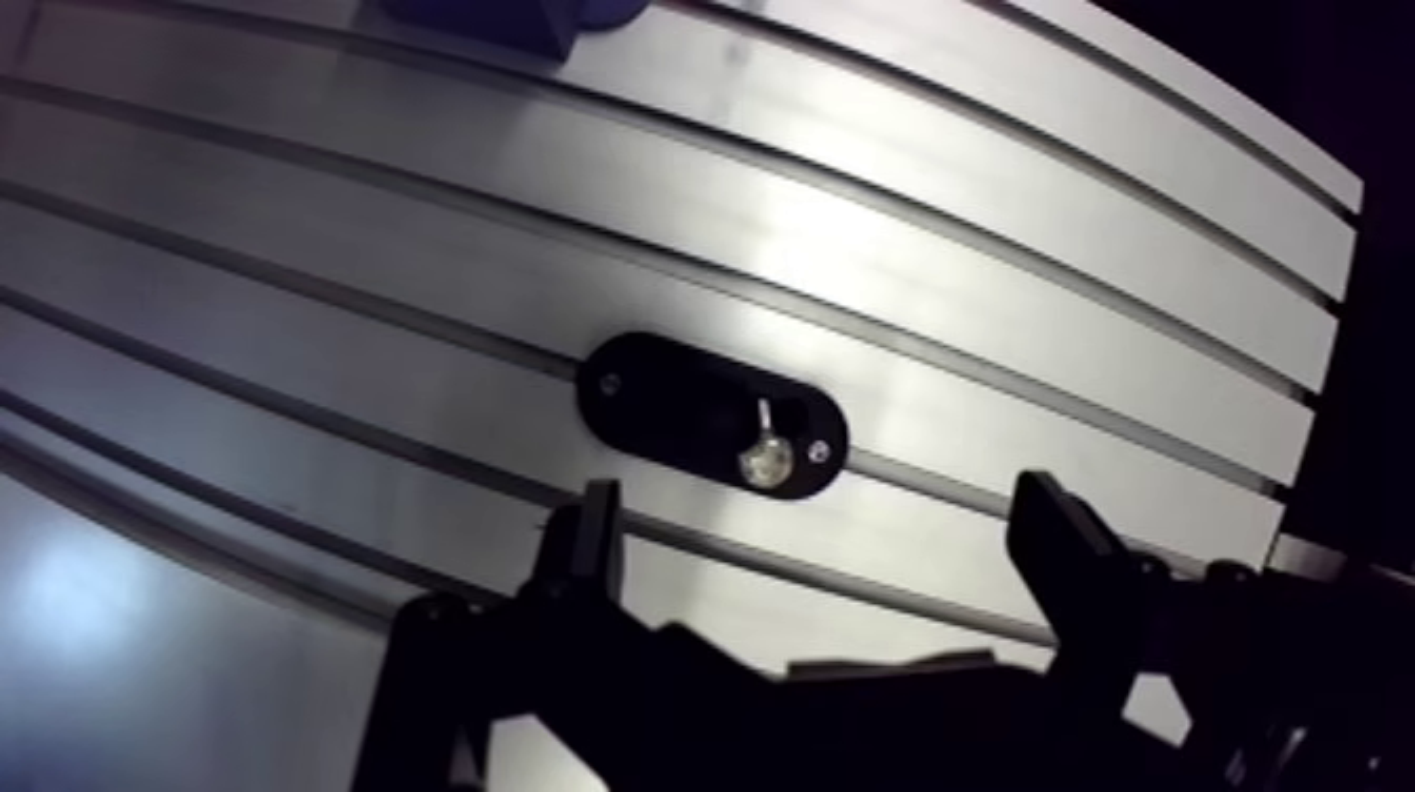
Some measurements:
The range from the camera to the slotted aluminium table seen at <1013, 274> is 303 mm.
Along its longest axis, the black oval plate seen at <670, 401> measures 106 mm.
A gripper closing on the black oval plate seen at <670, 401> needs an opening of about 44 mm.
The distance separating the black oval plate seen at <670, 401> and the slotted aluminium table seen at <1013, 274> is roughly 147 mm.
